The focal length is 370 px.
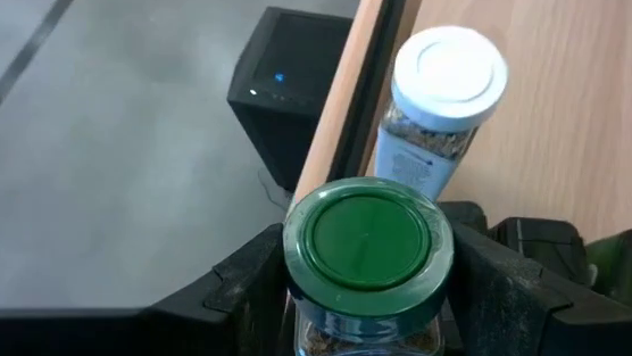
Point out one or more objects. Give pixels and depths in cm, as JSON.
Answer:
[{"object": "green-lidded spice jar", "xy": [368, 250], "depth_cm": 8.4}, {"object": "white-lidded jar", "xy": [446, 92], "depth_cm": 13.6}]

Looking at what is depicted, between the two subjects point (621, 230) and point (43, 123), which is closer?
point (621, 230)

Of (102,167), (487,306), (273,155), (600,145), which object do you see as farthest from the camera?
(102,167)

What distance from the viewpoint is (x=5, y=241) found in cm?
124.6

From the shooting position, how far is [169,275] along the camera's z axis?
113.3 centimetres

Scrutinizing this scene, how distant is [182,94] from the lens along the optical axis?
1379 millimetres

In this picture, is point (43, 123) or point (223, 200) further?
point (43, 123)

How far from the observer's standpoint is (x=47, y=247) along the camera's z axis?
1.220 meters

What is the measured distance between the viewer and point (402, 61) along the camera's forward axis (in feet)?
0.478

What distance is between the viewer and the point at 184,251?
1.156 metres

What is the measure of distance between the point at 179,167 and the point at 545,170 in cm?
120.5

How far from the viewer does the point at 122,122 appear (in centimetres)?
136.6

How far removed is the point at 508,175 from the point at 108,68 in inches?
63.35

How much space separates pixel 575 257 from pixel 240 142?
1.202 metres

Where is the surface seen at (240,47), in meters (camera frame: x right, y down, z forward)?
(-0.290, -0.505, 1.428)

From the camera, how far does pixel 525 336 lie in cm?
6.2

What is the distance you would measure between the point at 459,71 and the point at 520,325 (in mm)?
103

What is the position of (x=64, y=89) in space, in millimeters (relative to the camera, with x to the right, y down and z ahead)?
(-974, -344, 1459)
